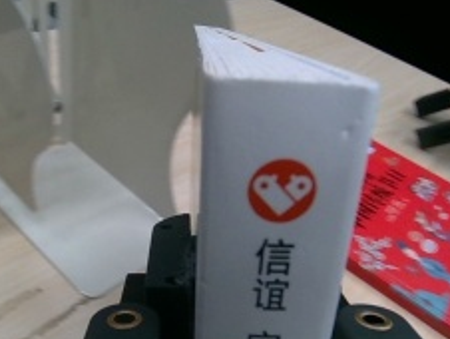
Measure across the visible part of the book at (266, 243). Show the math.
Real size ≈ 1.8 cm
Endpoints: (199, 242), (348, 245)
Apparent size = √((348 − 199)² + (245 − 242)²) = 149 px
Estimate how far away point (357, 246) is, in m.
0.320
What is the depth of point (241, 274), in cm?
5.4
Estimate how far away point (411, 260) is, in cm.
31.9
